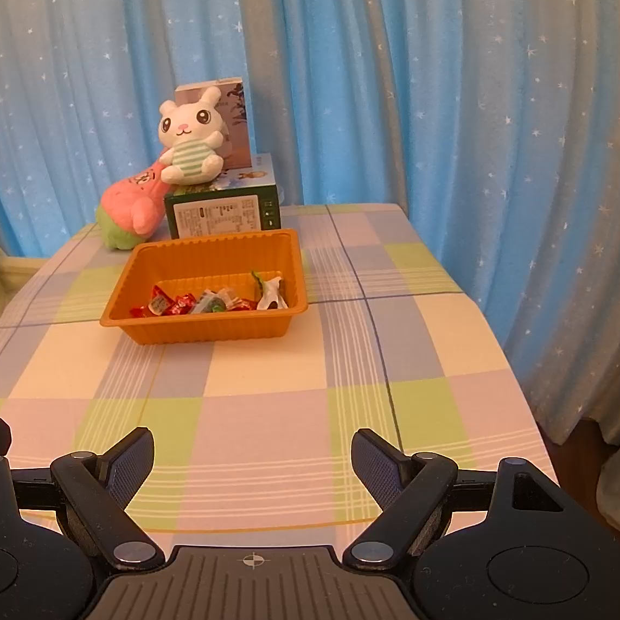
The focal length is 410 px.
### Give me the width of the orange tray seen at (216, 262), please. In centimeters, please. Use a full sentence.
Side to side, the width of the orange tray seen at (216, 262) is about 27.3cm.

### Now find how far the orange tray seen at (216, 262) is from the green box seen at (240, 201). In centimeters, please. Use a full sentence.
The estimated distance from the orange tray seen at (216, 262) to the green box seen at (240, 201) is 12.4cm.

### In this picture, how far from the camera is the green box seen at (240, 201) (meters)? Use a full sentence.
The green box seen at (240, 201) has a depth from the camera of 0.690m.

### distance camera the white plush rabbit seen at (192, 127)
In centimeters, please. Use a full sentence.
In camera coordinates, the white plush rabbit seen at (192, 127) has a depth of 65.1cm.

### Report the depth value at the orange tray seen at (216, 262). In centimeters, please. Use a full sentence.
Relative to the camera, the orange tray seen at (216, 262) sits at a depth of 66.5cm.

